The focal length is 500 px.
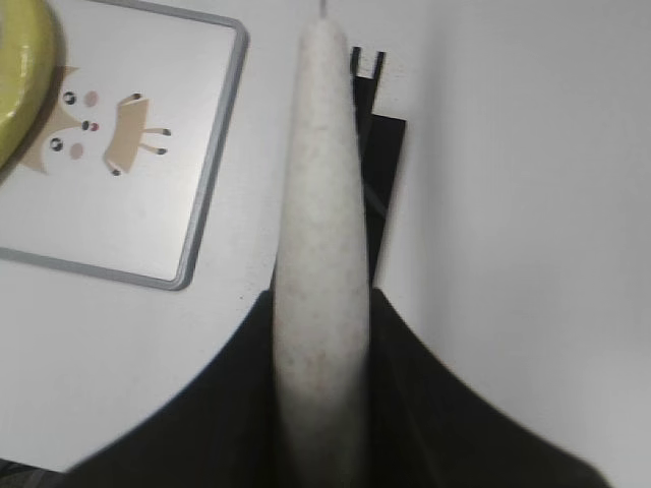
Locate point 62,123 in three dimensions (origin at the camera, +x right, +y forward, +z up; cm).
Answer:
(-21.4, 40.7, 8.2)

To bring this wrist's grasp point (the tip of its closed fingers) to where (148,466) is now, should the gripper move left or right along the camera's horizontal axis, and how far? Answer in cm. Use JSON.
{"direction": "left", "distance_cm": 2.0}

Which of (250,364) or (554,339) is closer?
(250,364)

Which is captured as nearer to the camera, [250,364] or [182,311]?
[250,364]

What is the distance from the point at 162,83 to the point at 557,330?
0.369 meters

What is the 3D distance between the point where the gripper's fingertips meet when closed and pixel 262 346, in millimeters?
32

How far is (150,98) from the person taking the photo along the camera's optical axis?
407 millimetres

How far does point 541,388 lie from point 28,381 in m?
0.396

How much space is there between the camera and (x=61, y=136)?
40.6 cm

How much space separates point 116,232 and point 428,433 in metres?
0.378

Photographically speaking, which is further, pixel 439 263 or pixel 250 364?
pixel 439 263

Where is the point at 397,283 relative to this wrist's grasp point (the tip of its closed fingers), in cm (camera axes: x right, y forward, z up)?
(5.6, 27.3, -2.1)

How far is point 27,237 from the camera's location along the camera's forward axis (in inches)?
15.71

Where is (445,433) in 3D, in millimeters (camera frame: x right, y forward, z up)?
(15, 66, -27)

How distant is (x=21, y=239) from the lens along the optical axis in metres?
0.399

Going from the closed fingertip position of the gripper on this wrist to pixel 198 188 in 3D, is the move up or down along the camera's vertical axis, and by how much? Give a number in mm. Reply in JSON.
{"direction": "up", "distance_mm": 55}

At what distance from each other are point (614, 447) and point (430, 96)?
1.002ft

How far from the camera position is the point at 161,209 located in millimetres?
398

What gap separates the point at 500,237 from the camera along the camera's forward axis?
0.395 m

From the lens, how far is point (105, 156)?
0.403 m

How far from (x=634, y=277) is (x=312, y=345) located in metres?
0.385

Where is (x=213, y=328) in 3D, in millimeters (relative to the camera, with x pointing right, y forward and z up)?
(-90, 394, -82)

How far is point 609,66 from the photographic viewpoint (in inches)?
15.92

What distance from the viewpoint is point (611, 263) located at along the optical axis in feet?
1.284
